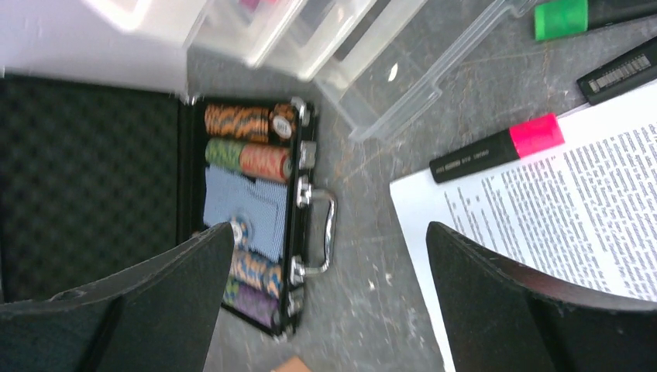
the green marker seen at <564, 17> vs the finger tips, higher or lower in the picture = higher
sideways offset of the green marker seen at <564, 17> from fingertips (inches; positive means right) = 6.9
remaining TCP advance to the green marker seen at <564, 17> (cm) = 17.2
